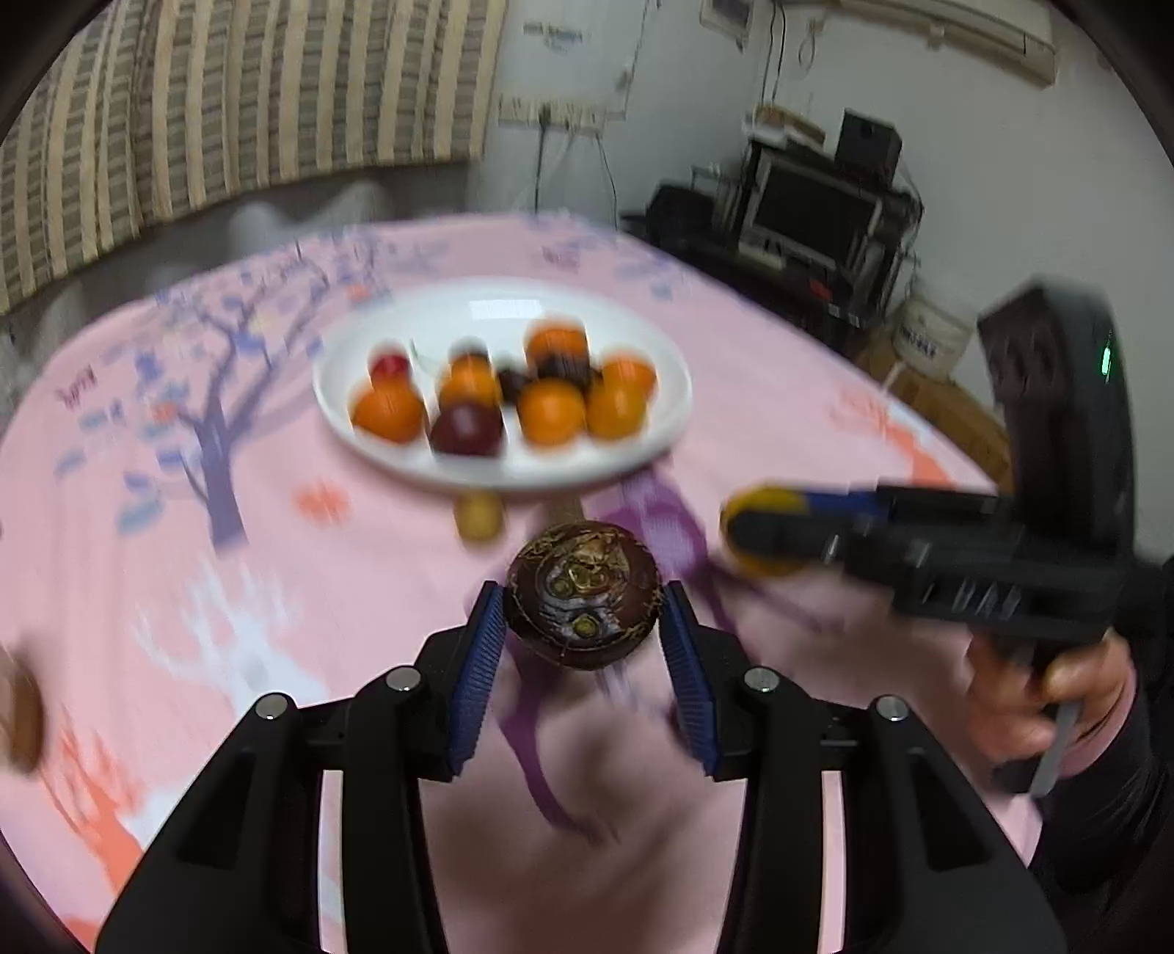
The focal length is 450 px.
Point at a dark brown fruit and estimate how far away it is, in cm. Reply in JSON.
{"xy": [585, 597], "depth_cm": 10.7}
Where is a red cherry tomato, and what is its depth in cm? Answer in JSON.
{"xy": [389, 365], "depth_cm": 26.9}
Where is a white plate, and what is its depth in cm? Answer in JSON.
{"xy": [495, 312], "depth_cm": 37.1}
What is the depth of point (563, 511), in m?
0.23
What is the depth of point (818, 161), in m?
1.00
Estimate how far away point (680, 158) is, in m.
1.20
